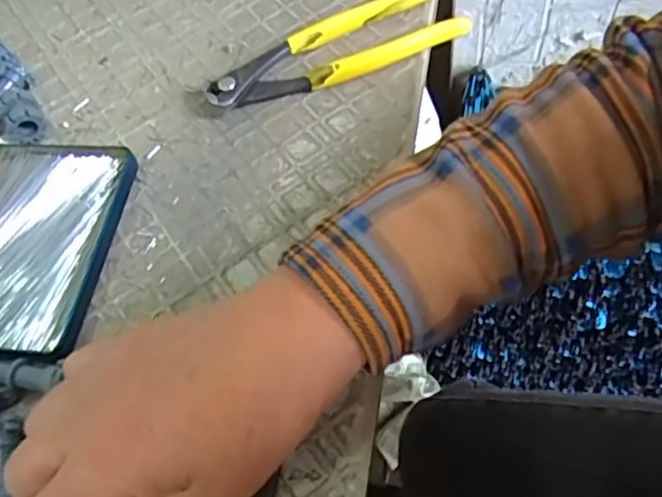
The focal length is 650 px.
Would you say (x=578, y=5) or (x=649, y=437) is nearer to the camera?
(x=649, y=437)

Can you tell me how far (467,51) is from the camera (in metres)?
0.882

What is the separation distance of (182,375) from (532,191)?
14.6 cm

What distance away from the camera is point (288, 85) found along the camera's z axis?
0.397 metres

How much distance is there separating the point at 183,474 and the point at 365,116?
0.786 ft

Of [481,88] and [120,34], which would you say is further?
[481,88]

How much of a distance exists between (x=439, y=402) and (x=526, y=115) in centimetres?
29.0

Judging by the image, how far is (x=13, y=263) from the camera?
35.6 cm

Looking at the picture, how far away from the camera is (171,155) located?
0.387 m

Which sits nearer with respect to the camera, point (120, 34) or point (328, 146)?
point (328, 146)

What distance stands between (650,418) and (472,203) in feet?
0.959

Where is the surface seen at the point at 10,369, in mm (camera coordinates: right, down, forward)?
(-150, 57, 310)

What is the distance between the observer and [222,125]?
393 mm

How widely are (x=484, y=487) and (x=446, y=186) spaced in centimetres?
30.8

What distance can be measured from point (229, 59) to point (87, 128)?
0.099 meters

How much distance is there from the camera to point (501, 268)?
0.816ft

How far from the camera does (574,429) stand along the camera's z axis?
1.501 feet

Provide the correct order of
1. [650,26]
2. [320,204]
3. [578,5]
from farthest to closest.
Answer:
1. [578,5]
2. [320,204]
3. [650,26]

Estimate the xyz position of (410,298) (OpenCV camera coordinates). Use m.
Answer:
(0.028, 0.018, 0.233)

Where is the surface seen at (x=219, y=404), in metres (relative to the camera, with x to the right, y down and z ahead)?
(-0.036, 0.051, 0.215)

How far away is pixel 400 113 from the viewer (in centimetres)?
38.3

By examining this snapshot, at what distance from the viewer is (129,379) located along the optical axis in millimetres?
223

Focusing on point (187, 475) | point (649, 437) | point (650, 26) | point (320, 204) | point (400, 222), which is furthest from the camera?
point (649, 437)
